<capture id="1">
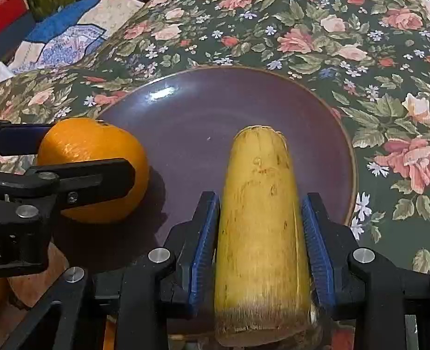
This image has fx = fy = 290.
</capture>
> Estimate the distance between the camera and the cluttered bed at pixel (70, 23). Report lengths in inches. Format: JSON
{"answer_in": 30.5}
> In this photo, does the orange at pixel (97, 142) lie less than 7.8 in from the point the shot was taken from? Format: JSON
{"answer": true}
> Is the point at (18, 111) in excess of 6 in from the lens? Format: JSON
{"answer": true}
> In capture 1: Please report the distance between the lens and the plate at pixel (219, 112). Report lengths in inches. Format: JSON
{"answer_in": 8.1}
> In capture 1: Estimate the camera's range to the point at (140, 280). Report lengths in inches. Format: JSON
{"answer_in": 2.8}
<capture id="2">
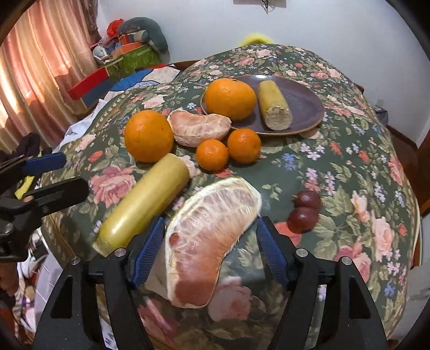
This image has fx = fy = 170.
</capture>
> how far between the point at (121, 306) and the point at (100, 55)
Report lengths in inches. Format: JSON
{"answer_in": 78.8}
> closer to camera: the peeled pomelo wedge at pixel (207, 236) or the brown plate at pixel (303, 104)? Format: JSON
{"answer": "peeled pomelo wedge"}
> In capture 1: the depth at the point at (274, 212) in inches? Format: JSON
{"answer_in": 3.8}
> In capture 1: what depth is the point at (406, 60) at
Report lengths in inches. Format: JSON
{"answer_in": 9.4}
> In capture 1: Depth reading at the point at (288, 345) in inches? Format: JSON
{"answer_in": 4.4}
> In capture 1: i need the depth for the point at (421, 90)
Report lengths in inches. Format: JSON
{"answer_in": 8.0}
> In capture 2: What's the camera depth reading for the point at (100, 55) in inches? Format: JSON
{"answer_in": 42.1}
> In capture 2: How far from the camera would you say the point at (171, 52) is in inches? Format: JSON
{"answer_in": 51.2}
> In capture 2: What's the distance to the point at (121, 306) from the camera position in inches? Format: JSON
{"answer_in": 1.7}
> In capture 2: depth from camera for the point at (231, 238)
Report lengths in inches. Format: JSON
{"answer_in": 4.6}
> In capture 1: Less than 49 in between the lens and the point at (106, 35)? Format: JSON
{"answer": true}
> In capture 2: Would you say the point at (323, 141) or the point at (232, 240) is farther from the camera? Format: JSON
{"answer": "point at (323, 141)"}
